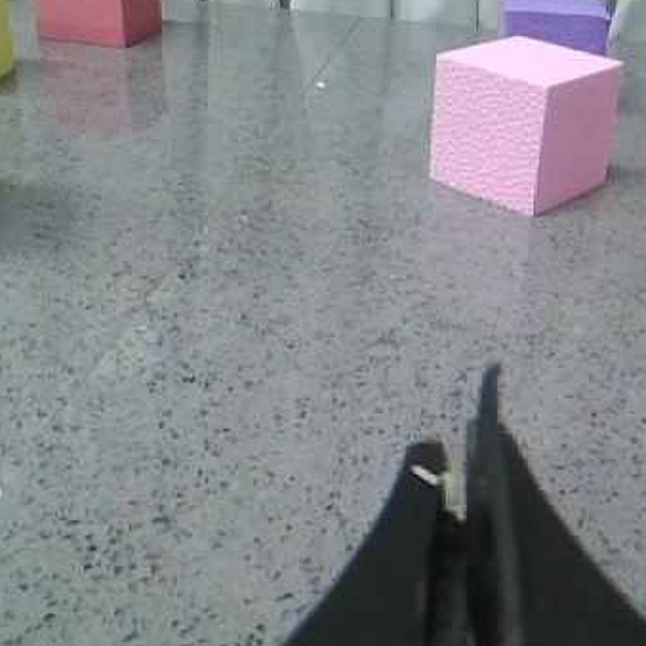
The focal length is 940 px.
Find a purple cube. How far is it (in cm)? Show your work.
Location: (568, 20)
Opposite edges: (503, 10), (608, 28)
Size in pixels = sqrt((608 - 503)^2 + (28 - 10)^2) = 107 px
Physical size: about 6.0 cm
Distance = focal length * physical size / size in pixels = 940 * 6.0 / 107 = 52.7 cm
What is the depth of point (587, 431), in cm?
27.3
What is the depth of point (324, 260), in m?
0.359
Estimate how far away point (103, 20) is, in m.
0.599
